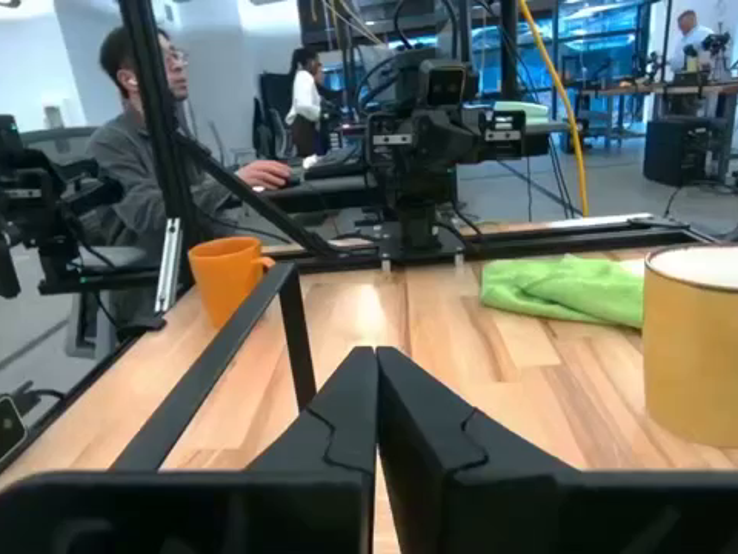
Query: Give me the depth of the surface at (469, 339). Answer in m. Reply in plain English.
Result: Looks like 0.54 meters.
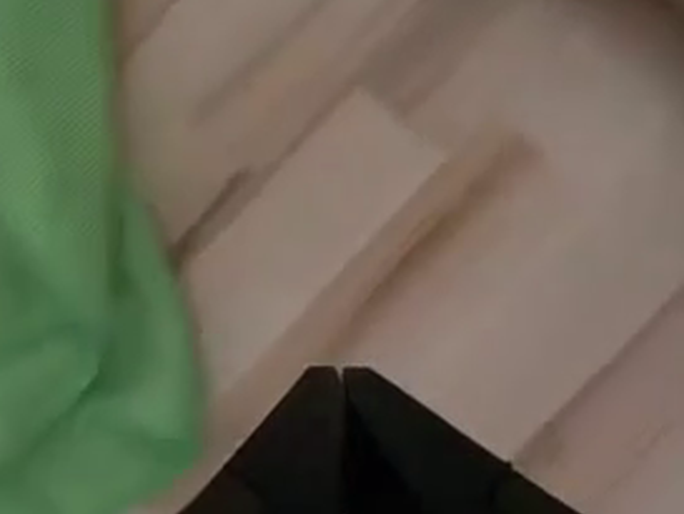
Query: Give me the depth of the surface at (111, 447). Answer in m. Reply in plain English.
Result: Looks like 0.30 meters.
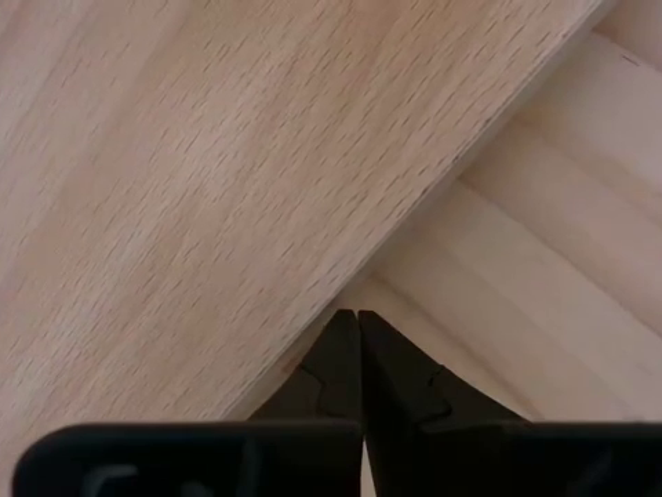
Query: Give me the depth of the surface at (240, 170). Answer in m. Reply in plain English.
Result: Looks like 0.11 meters.
